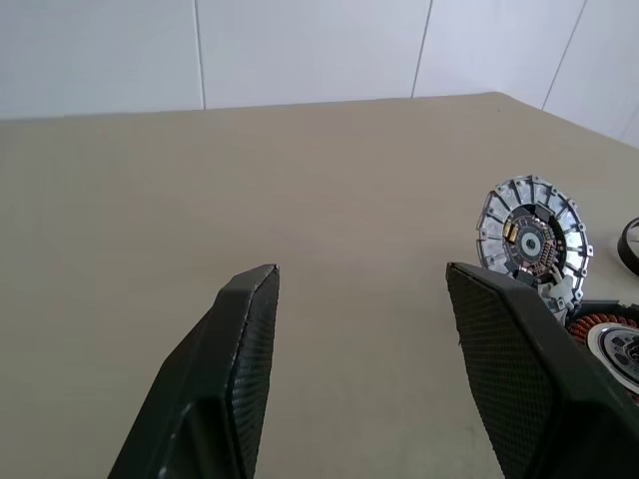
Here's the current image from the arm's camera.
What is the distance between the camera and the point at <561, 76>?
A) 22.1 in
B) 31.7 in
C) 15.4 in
B
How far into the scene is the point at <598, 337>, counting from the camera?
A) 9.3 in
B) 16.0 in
A
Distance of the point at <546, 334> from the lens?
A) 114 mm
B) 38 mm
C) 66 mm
C
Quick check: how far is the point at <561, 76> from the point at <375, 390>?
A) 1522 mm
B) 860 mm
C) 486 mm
B
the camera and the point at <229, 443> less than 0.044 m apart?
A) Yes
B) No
B
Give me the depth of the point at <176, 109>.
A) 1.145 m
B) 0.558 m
B
